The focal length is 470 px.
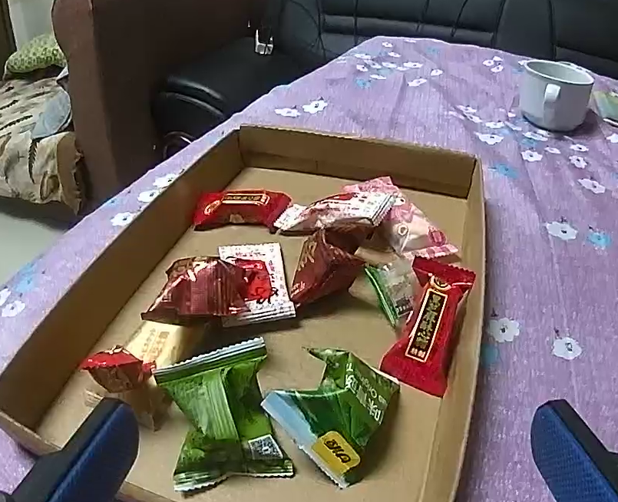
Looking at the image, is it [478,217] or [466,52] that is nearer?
[478,217]

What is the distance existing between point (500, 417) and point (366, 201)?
16.1cm

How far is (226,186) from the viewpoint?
38.8 cm

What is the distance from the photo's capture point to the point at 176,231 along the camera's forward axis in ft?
1.073

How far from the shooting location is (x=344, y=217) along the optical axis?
0.298 m

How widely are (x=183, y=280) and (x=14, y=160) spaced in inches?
82.19

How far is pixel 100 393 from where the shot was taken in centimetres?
21.7

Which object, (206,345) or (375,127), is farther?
(375,127)

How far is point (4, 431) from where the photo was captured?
181mm

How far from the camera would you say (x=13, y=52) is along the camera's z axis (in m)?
2.991

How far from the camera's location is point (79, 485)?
7.7 cm

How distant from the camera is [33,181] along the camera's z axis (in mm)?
1788

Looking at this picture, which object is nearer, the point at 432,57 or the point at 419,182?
the point at 419,182

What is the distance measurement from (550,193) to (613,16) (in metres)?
1.434

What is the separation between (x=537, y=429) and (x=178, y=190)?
11.37 inches

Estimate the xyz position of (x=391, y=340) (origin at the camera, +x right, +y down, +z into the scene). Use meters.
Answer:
(0.044, 0.047, 0.245)

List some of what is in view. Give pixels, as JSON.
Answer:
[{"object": "shallow brown cardboard tray", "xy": [461, 359]}]

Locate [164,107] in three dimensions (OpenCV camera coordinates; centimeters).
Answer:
(-48.6, -47.9, 149.1)
